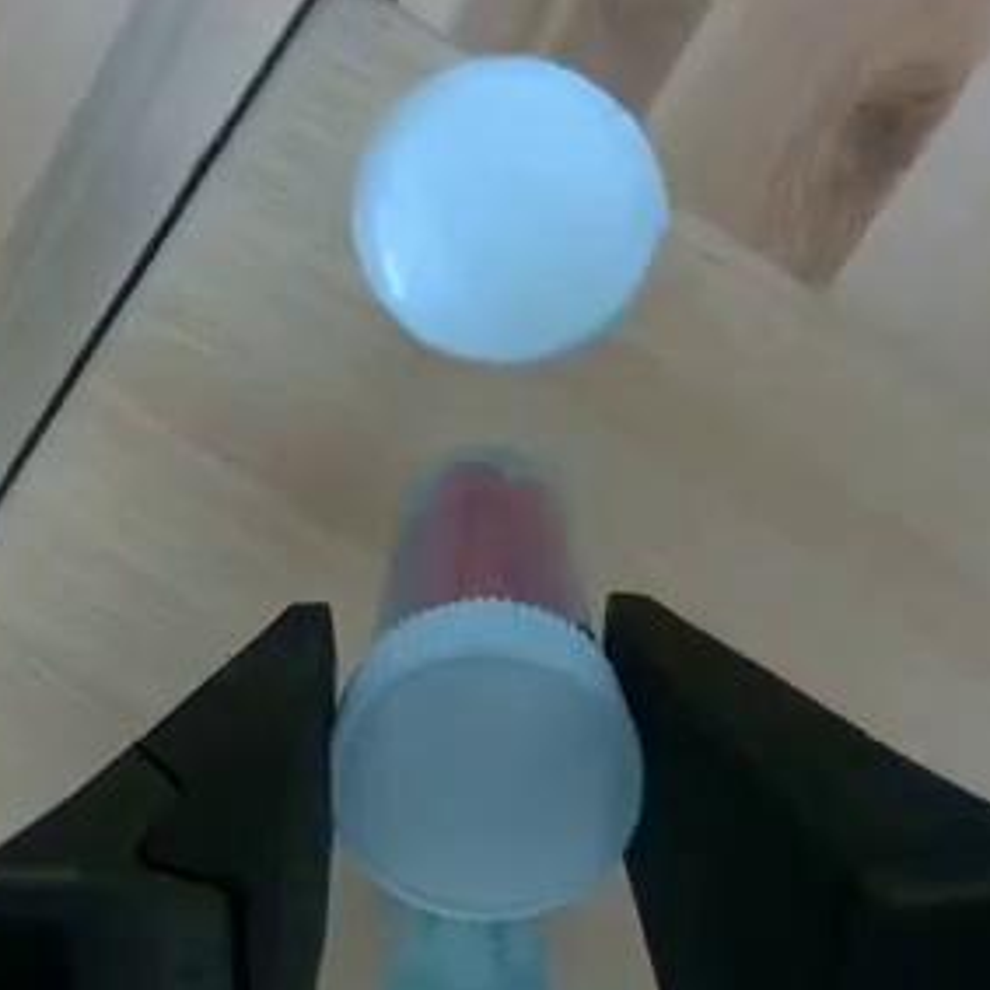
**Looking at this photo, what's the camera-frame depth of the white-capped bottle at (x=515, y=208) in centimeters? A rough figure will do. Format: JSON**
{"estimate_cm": 10}

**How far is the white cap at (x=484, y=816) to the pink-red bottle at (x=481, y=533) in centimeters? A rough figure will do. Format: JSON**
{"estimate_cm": 3}

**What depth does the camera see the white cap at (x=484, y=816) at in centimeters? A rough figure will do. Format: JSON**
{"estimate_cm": 9}

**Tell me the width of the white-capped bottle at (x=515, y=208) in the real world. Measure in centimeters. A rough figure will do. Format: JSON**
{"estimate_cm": 3}

